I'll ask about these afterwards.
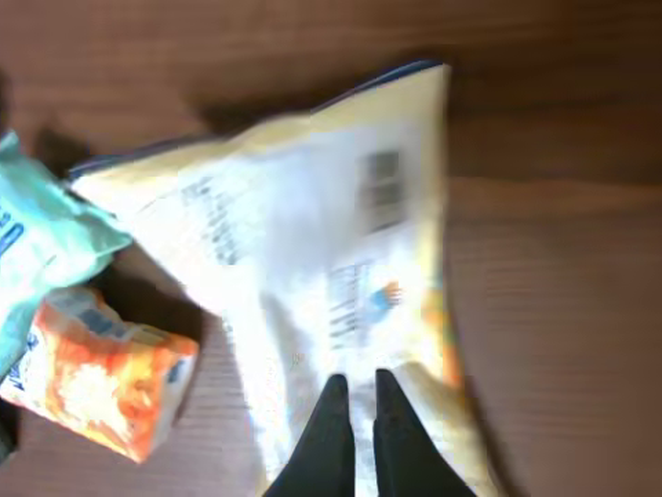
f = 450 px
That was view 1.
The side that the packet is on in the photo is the left.
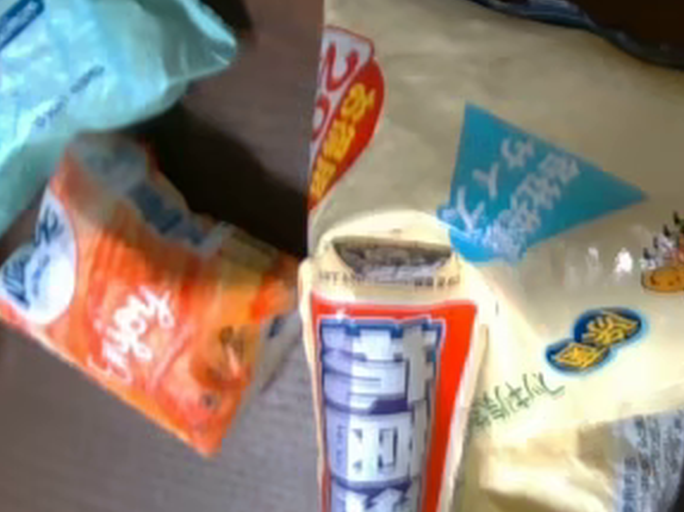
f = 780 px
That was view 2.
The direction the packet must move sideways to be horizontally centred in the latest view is right.
